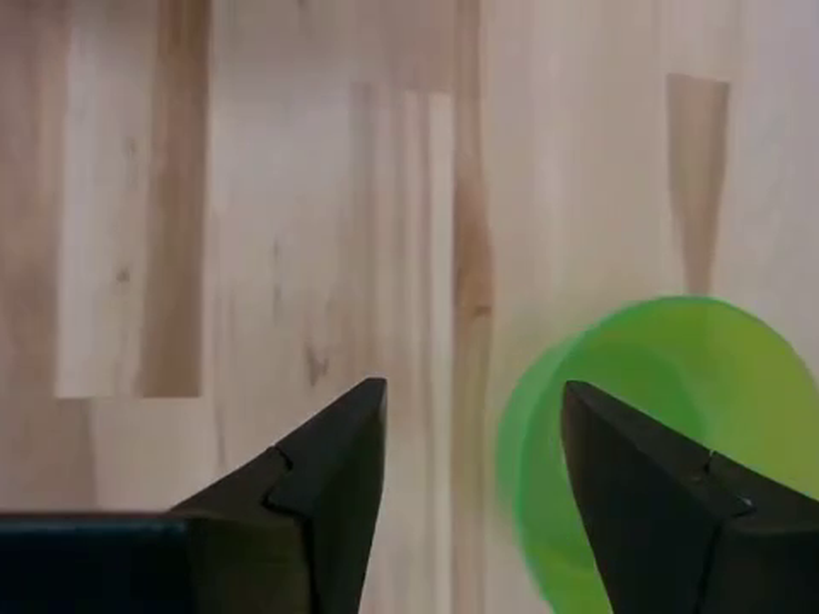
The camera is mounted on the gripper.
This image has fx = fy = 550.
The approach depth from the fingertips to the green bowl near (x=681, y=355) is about 4 inches.
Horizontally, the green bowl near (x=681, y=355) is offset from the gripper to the right.
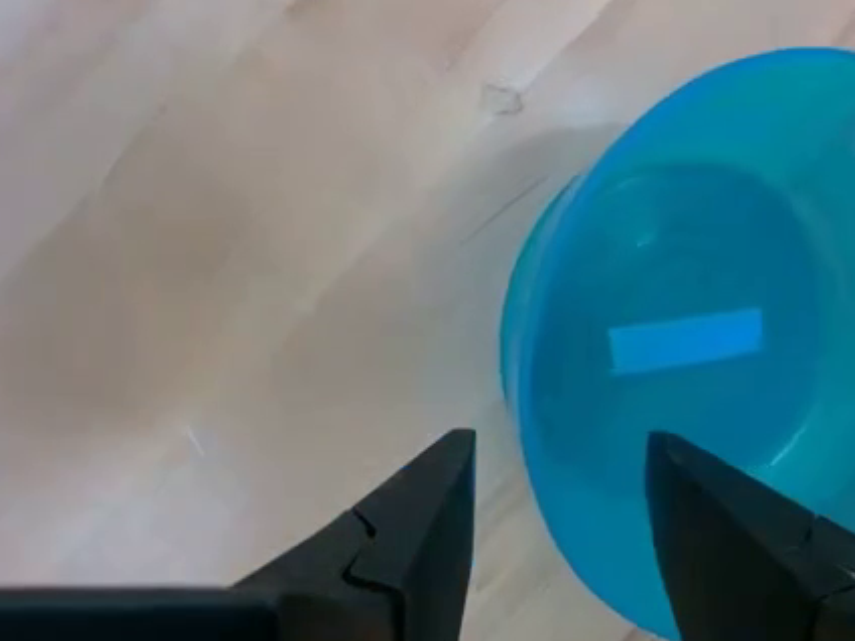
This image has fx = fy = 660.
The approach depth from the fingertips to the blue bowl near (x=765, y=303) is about 3 inches.
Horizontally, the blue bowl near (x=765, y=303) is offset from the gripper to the right.
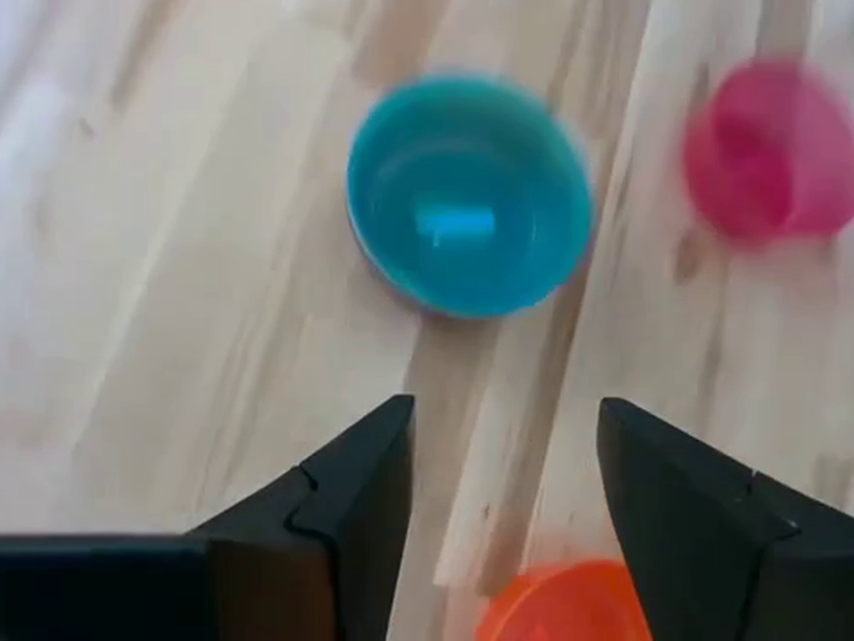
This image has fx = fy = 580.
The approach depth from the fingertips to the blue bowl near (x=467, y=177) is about 9 inches.
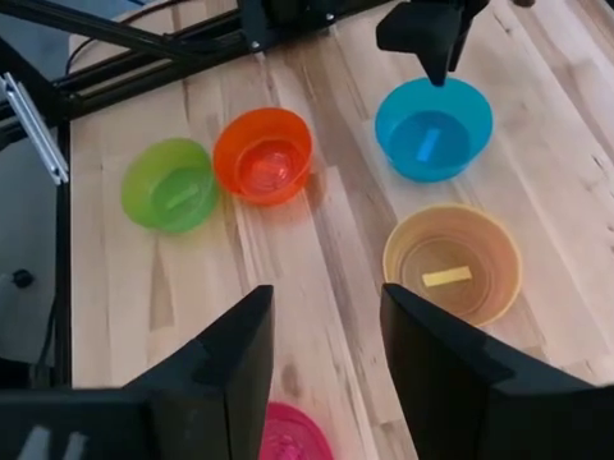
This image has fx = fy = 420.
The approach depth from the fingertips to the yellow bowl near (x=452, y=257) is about 11 inches.
